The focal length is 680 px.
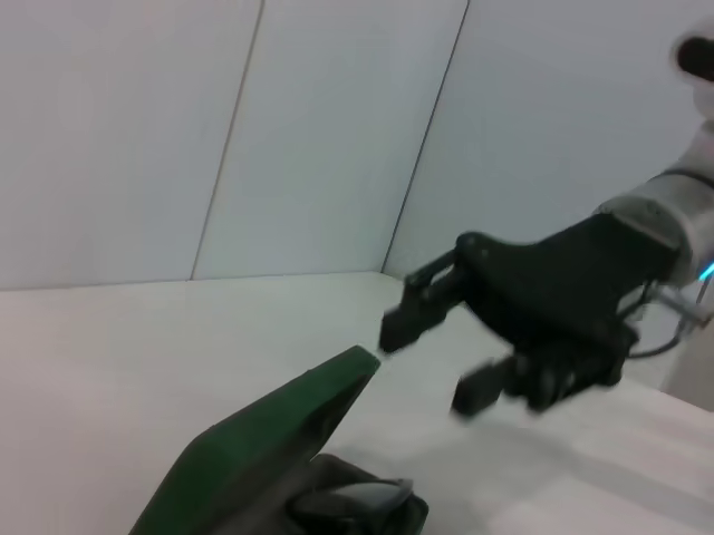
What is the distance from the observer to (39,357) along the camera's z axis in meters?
0.413

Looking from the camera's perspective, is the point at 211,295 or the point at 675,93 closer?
the point at 211,295

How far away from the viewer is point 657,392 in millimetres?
789

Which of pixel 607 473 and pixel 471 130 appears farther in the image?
pixel 471 130

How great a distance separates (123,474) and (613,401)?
52.9 centimetres

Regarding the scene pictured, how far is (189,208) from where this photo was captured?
1.967ft

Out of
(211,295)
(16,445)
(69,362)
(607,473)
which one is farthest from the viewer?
(211,295)

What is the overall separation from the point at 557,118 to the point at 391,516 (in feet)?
2.176

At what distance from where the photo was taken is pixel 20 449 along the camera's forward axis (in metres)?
0.319

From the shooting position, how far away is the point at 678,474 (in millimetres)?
550

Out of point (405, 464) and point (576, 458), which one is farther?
point (576, 458)

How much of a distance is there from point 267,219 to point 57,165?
0.253 meters

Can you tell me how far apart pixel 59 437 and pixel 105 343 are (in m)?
0.126

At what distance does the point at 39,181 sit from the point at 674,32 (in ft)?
2.304

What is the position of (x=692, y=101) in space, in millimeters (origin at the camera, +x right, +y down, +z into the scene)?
(389, -193, 781)

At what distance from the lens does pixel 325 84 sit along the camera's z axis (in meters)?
0.701

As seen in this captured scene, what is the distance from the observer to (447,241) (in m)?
0.927

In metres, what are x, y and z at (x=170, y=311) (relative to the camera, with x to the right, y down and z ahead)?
(-0.146, 0.033, 0.553)

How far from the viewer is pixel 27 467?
309mm

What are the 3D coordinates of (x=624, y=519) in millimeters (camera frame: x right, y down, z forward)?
(176, 160, 441)

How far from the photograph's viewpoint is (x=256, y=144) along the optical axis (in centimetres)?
64.2

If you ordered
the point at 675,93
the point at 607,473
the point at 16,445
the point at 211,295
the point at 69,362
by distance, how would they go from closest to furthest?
the point at 16,445 < the point at 69,362 < the point at 607,473 < the point at 211,295 < the point at 675,93

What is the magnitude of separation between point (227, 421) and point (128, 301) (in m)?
0.353
